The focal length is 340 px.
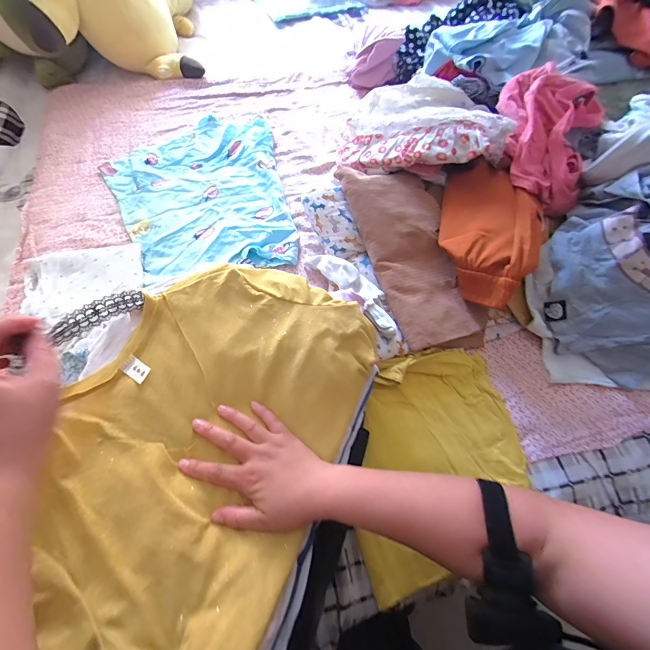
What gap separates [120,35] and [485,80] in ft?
2.79

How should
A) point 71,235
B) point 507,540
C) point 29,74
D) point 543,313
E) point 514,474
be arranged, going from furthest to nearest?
1. point 29,74
2. point 71,235
3. point 543,313
4. point 514,474
5. point 507,540

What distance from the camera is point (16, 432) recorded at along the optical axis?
0.765 ft

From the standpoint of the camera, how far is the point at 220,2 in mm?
1118

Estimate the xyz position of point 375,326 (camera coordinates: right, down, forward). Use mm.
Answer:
(76, 3, 520)

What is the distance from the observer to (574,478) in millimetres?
477

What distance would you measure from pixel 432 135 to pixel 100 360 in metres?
0.59

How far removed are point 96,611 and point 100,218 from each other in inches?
25.02

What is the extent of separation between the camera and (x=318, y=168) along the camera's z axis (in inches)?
29.84

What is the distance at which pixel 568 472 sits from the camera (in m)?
0.48

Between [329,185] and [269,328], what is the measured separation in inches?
16.90

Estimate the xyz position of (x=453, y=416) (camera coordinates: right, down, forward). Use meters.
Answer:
(0.188, 0.133, 0.500)

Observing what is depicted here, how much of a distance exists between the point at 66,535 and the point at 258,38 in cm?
126.4

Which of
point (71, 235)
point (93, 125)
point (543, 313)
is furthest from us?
point (93, 125)

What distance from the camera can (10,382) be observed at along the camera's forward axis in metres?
0.24

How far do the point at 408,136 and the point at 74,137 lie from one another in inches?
29.08

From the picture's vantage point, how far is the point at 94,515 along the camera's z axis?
1.018 feet

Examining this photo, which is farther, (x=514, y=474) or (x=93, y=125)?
(x=93, y=125)

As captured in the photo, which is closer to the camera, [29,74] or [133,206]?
[133,206]

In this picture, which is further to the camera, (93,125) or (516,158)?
(93,125)

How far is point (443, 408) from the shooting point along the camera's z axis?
0.50 metres

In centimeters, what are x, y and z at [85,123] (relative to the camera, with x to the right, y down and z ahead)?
(-55.6, -46.9, 79.4)

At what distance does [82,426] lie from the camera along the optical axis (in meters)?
0.34
